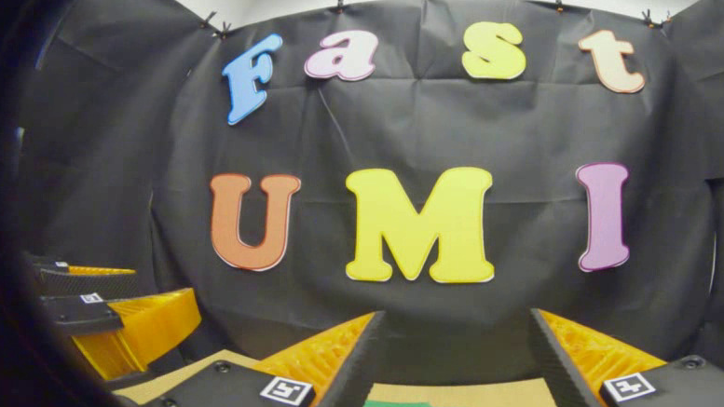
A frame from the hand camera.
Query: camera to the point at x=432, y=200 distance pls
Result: About 671 millimetres.
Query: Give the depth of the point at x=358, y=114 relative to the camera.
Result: Estimated at 739 millimetres.
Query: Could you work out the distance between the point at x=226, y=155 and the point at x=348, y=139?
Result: roughly 379 millimetres
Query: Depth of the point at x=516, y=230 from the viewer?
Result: Estimated at 610 millimetres.
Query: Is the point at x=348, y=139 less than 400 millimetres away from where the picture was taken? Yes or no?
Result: No
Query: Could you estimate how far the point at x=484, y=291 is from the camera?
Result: It's about 611 millimetres away.
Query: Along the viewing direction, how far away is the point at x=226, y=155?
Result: The point at x=226, y=155 sits about 811 millimetres away.
